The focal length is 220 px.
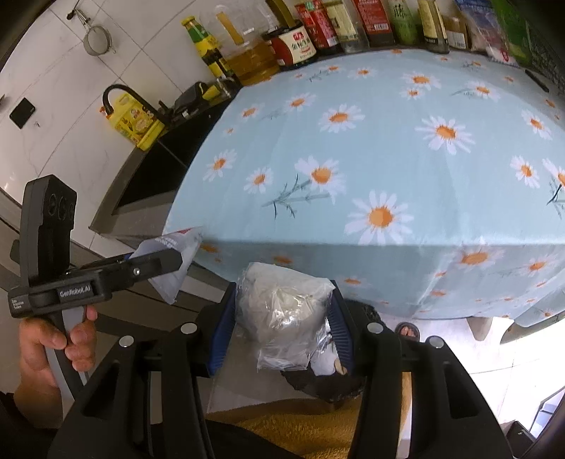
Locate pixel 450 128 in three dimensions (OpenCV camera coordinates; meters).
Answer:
(0.183, -0.114, 0.157)

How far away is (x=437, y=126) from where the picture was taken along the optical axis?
0.17 m

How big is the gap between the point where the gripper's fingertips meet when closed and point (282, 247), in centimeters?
8.3

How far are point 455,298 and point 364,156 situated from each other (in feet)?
0.85

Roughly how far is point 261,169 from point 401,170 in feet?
0.52

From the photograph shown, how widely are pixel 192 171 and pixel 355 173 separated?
0.888ft

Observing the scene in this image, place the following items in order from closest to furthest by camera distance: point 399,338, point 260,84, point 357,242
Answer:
point 399,338
point 357,242
point 260,84

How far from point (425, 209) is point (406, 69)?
284mm

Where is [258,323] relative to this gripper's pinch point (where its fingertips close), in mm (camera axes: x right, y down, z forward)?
(-11, 3, -39)

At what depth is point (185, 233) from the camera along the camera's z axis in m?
0.18

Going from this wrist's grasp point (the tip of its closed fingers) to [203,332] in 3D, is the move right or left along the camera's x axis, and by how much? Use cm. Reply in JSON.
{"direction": "left", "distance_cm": 3.1}

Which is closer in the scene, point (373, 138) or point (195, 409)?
point (195, 409)

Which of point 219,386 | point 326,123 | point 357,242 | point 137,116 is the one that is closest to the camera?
point 357,242

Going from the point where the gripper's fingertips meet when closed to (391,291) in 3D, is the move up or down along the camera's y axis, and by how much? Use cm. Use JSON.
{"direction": "down", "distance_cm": 4.5}

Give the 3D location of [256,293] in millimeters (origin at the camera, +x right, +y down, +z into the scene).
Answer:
(-10, 26, 93)

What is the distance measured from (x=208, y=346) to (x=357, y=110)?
28.4 centimetres

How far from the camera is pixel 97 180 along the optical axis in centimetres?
52.6

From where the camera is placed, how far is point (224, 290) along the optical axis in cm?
111.8

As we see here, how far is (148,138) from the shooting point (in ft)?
2.04

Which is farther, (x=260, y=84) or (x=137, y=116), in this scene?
(x=137, y=116)

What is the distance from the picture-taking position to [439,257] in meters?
0.14

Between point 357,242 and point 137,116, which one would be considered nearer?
point 357,242

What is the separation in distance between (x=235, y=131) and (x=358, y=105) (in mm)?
211

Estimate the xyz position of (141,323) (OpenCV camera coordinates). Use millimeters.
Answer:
(-564, 362, 692)

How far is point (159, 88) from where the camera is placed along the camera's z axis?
575 millimetres

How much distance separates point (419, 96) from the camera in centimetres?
19.5

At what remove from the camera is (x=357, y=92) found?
0.816 ft
